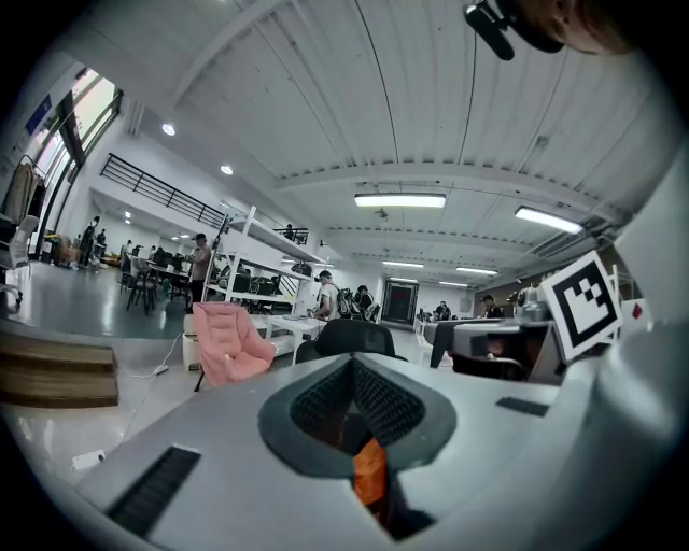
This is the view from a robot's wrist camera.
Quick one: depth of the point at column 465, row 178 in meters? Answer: Maybe 1.43 meters.
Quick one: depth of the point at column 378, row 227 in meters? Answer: Maybe 3.61 meters.
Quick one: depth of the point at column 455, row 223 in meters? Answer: Maybe 2.71 meters.
